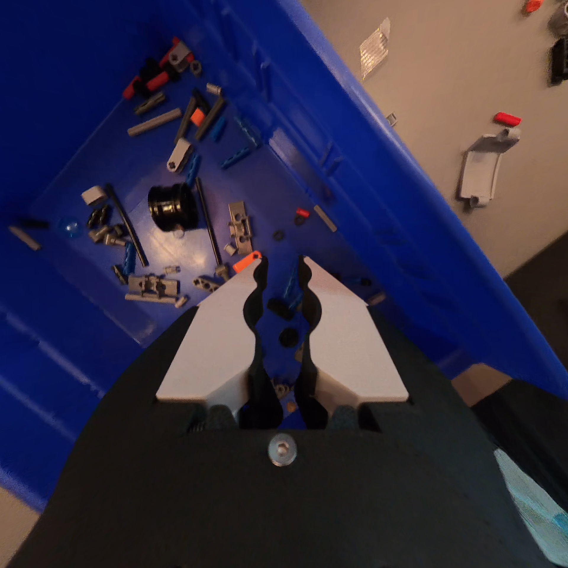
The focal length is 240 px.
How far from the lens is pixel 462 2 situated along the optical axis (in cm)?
15.2

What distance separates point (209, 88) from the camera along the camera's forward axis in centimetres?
15.7

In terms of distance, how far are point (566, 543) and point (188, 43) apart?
8.783 feet

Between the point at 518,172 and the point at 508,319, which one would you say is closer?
the point at 508,319

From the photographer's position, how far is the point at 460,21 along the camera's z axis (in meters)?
0.15

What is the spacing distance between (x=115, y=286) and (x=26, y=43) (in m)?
0.14

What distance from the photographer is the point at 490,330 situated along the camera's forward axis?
4.24 inches

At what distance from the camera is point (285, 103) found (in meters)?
0.11

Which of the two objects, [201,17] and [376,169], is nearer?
[376,169]

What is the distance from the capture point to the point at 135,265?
0.19 m

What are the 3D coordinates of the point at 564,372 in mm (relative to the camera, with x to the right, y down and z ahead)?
(108, 34, 92)

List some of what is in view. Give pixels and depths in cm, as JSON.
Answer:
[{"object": "blue bin", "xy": [353, 172], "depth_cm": 10.5}]

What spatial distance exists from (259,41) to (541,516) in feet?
8.51

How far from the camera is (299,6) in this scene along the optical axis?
2.75 inches

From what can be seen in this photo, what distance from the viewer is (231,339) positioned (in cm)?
8.0

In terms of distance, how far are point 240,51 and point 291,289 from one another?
13.8 cm

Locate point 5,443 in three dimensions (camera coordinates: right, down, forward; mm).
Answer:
(-131, 75, 112)

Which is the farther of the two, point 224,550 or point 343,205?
point 343,205
